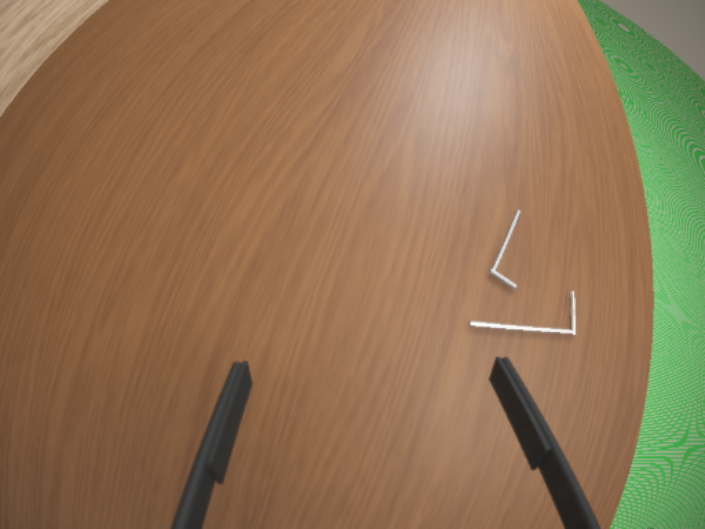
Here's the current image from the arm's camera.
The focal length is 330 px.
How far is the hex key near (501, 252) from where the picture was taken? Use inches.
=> Around 7.8 in.
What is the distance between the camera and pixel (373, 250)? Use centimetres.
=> Around 19.9 cm.
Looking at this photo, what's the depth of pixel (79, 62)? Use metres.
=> Around 0.271 m.
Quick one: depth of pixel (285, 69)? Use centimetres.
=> Around 25.0 cm.
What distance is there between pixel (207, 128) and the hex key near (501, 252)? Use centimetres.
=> Around 23.7 cm.
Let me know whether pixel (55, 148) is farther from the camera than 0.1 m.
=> Yes.
